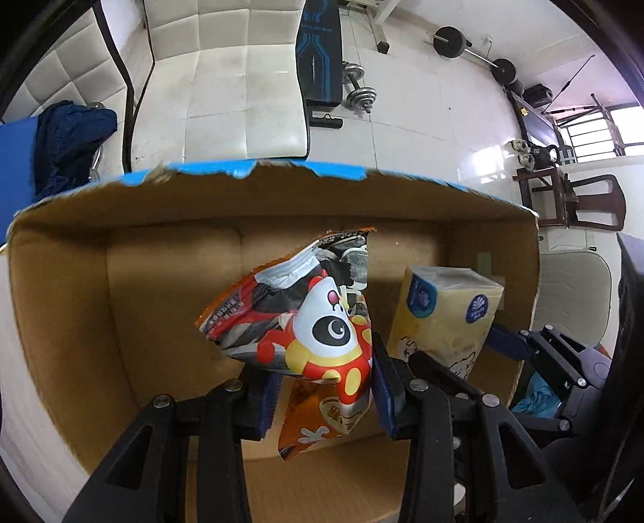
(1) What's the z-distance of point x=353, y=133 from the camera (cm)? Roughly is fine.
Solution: 98 centimeters
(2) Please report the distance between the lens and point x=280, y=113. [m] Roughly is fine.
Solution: 0.48 meters
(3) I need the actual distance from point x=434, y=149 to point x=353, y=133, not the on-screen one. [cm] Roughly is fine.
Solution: 49 centimeters
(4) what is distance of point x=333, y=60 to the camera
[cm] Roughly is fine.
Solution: 79 centimeters
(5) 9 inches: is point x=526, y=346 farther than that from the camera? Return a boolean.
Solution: false
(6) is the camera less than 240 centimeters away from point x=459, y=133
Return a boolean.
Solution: true
